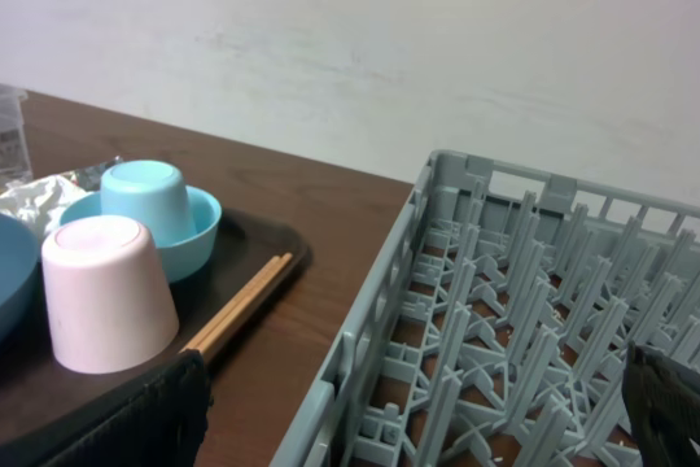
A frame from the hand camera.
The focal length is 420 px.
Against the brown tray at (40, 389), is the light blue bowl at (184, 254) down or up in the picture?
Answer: up
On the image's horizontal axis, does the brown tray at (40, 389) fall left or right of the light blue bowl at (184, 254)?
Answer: left
